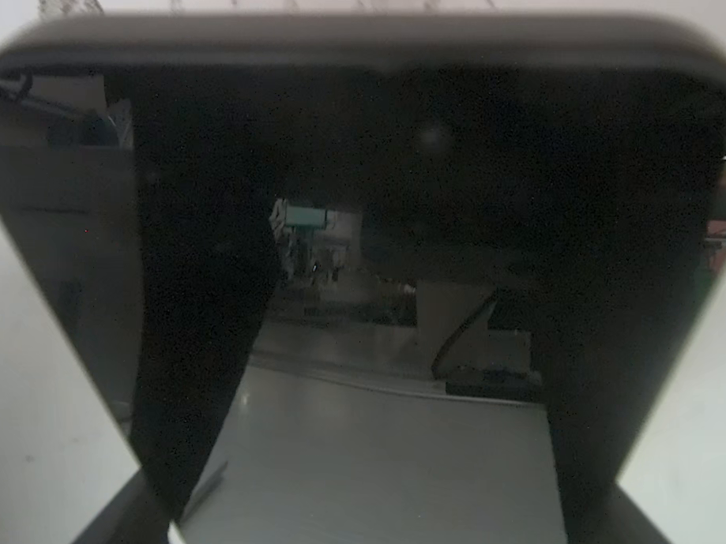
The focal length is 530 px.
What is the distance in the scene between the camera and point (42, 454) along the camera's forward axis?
0.155m

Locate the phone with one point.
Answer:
[439,115]

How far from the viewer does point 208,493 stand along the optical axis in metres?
0.095

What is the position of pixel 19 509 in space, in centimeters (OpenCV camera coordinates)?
(-9.2, 5.8, 15.6)

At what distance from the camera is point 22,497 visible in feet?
0.511

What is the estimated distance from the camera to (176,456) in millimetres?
87

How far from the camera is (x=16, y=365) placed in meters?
0.154

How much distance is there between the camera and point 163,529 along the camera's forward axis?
99mm

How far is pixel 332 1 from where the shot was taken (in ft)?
0.461

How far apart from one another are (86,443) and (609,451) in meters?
0.135

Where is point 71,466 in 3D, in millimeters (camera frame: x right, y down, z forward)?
(-78, 48, 154)

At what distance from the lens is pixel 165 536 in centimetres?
10.0
